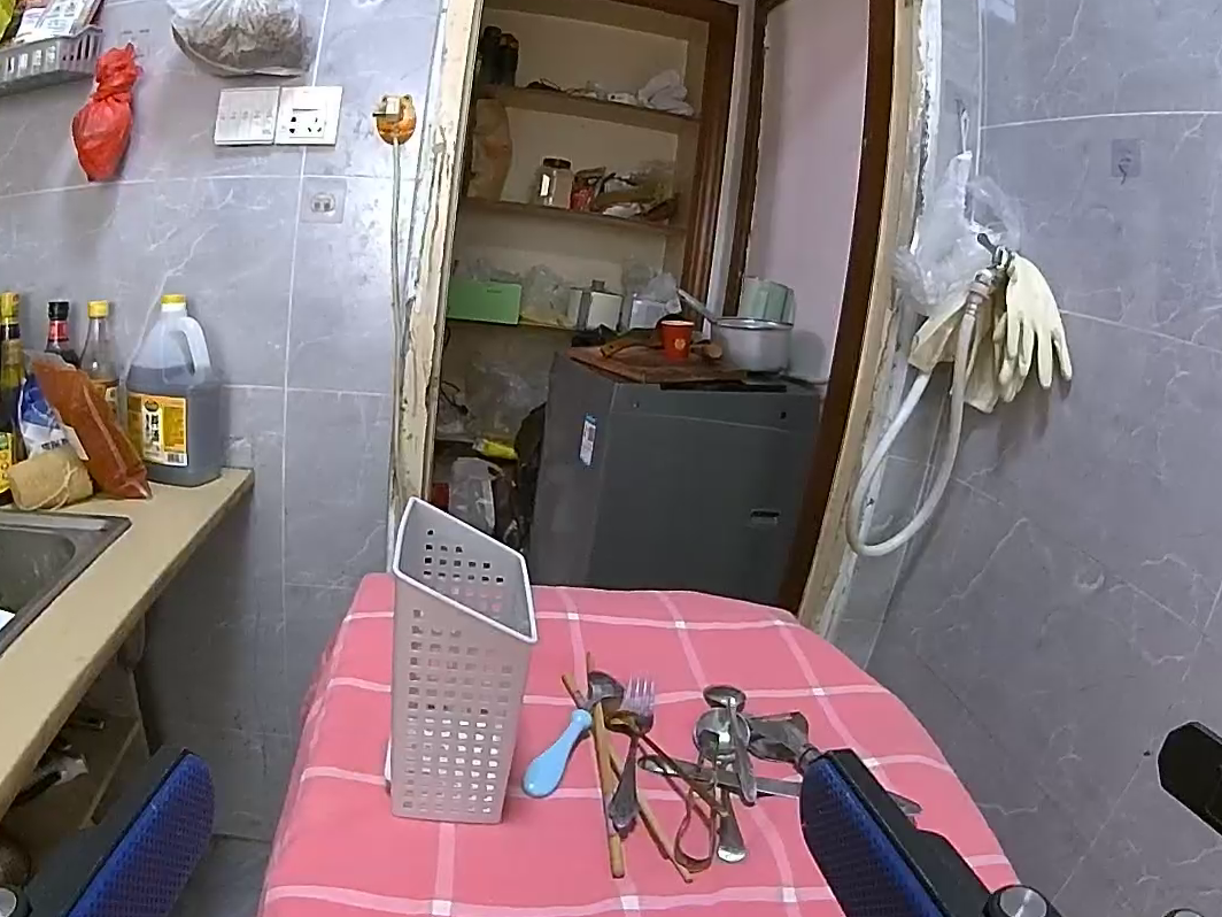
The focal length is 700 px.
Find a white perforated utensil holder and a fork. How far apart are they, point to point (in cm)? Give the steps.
White perforated utensil holder: at (464, 632), depth ≈ 38.9 cm
Fork: at (636, 699), depth ≈ 57.7 cm
Offset across the image ≈ 16.0 cm
Depth offset = 57.7 - 38.9 = 18.8 cm
Total distance = √(offset across the image² + depth offset²) = √(16.0² + 18.8²) = 24.7 cm
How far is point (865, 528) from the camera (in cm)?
135.8
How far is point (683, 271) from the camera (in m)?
2.61
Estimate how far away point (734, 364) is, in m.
1.97
